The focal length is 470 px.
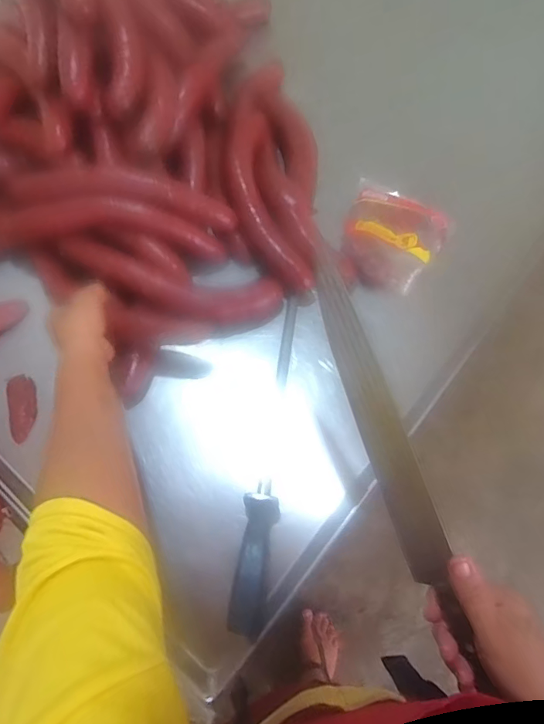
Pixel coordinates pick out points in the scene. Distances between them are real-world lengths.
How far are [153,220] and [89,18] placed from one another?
254 millimetres

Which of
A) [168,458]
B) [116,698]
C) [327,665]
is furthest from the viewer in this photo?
[327,665]

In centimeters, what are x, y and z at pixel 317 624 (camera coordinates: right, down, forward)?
(11.7, 66.5, 118.0)

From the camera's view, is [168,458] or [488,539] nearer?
[168,458]

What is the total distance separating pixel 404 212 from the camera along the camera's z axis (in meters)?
0.615

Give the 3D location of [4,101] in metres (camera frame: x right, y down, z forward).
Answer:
(-0.355, -0.346, 0.618)

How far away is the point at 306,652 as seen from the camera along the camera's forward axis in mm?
1109

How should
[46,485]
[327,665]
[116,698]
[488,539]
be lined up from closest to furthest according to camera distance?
[116,698] < [46,485] < [327,665] < [488,539]

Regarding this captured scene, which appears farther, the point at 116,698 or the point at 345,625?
the point at 345,625

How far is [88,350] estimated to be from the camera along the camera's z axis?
0.447m

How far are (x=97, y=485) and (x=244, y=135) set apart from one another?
0.521 m

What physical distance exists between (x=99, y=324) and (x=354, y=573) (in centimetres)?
100.3

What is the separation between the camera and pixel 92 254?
54.0cm

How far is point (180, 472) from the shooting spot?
0.508m

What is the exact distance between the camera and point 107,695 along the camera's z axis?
0.213m

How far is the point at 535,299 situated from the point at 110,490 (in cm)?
172.3

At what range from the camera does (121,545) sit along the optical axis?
0.311 meters

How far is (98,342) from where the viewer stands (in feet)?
1.535

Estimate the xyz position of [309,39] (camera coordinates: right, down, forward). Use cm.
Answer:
(10.2, -87.4, 126.1)

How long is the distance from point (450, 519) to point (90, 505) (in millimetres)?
1330

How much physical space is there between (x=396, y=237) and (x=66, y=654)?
0.534 m

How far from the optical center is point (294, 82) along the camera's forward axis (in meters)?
1.330

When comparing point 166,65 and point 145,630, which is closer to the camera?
point 145,630
